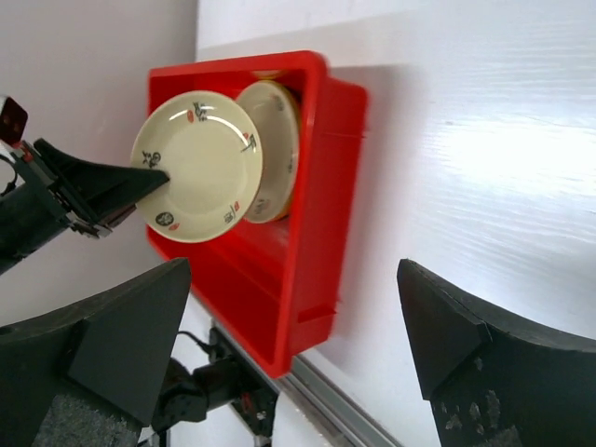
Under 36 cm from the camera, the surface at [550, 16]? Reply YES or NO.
YES
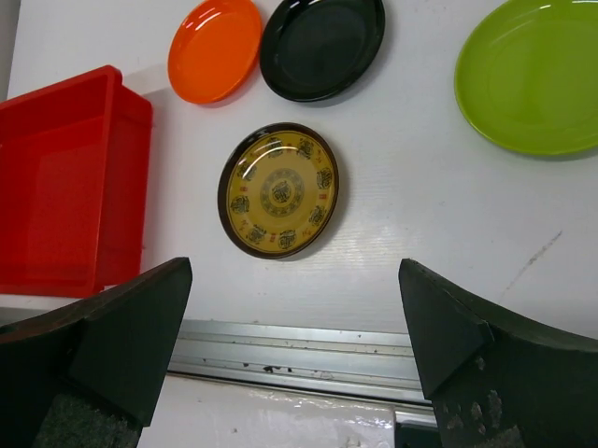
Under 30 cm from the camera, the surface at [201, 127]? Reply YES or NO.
NO
